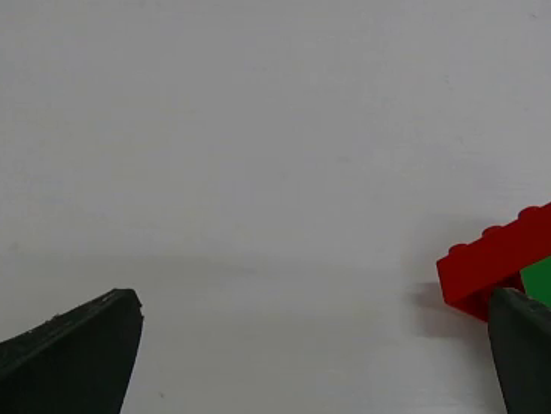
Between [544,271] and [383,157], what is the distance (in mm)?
108

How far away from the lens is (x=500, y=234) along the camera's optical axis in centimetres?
21.5

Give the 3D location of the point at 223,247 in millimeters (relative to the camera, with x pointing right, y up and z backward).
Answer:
(-22, -18, -258)

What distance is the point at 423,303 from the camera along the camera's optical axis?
23.6cm

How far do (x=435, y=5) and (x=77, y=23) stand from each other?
209mm

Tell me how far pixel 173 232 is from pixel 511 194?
0.155 metres

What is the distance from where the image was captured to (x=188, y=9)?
35.7 cm

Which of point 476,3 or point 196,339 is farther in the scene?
point 476,3

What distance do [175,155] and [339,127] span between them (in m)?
0.081

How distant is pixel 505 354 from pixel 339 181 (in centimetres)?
15.3

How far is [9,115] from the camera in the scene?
31.2cm

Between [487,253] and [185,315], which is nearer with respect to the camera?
[487,253]

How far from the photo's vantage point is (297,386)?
0.219 m

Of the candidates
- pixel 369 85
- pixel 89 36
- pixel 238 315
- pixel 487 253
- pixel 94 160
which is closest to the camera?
pixel 487 253

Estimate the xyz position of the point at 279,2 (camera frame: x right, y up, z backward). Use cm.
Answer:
(0.3, 12.2, -35.8)

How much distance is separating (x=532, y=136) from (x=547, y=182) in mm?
30

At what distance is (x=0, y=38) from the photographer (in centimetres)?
34.9

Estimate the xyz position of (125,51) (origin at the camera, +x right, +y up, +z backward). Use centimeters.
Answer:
(-8.2, 8.5, -33.7)

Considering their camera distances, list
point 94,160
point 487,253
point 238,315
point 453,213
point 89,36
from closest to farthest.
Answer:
point 487,253
point 238,315
point 453,213
point 94,160
point 89,36

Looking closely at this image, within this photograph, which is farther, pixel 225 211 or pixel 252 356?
pixel 225 211

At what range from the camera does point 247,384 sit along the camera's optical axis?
0.723 ft

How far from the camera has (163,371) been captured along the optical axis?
226mm

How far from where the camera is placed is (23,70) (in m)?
0.332
